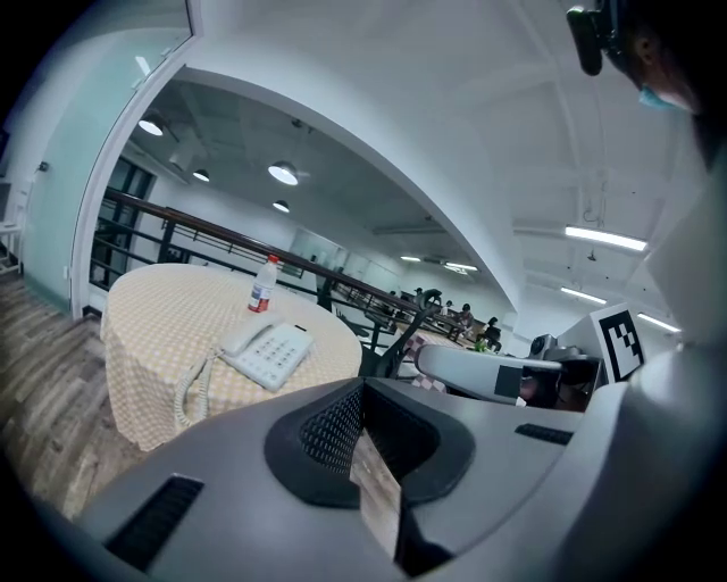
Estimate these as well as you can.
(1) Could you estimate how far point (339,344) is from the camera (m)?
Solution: 0.655
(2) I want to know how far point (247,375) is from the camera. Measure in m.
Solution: 0.281
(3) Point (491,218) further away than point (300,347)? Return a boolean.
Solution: true
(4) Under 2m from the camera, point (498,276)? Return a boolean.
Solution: false
